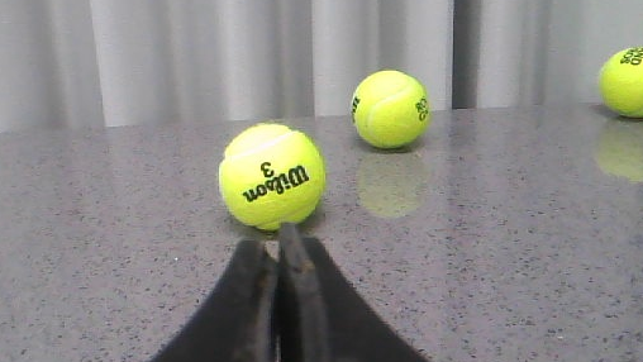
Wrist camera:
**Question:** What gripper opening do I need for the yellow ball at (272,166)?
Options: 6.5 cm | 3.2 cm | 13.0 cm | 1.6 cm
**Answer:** 6.5 cm

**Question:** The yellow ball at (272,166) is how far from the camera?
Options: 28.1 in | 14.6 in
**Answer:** 14.6 in

